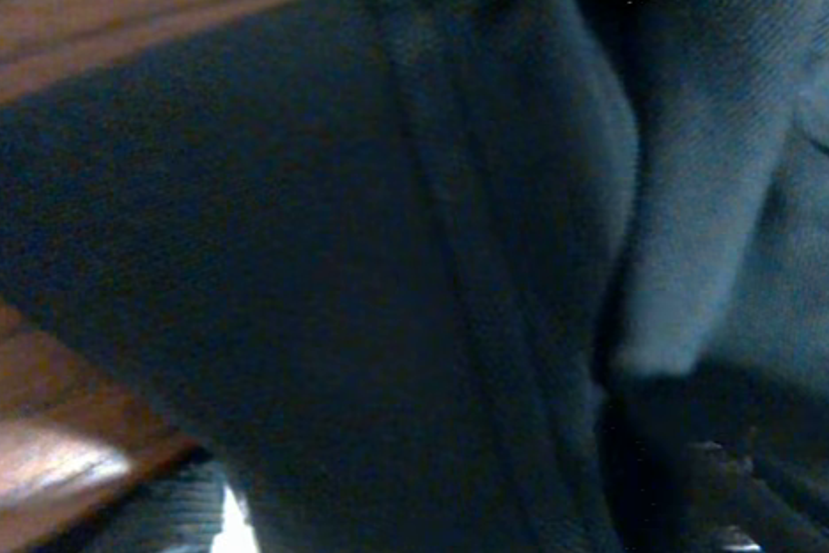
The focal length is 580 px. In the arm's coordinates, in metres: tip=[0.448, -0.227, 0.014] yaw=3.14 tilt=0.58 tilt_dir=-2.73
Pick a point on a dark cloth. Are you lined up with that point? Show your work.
Dark cloth: pixel (502, 190)
Spot straight below the gripper: (452, 473)
Offset right in the picture ≈ 0.011 m
Offset up in the picture ≈ 0.046 m
Picture right, in the arm's axes = (cos(yaw), sin(yaw)) = (cos(3.14), sin(3.14)) = (-1.000, 0.002)
Picture up, in the arm's axes = (-sin(yaw), cos(yaw)) = (-0.002, -1.000)
Move = offset right * picture right + offset up * picture up = 0.011 * (-1.000, 0.002) + 0.046 * (-0.002, -1.000) = (-0.011, -0.046) m
Target = tip + move = (0.448, -0.227) + (-0.011, -0.046) = (0.437, -0.273) m
Distance to move = sqrt((-0.011)^2 + (-0.046)^2) = 0.047 m
Lined up (within 0.02 m)? 0.047 >= 0.02, so no
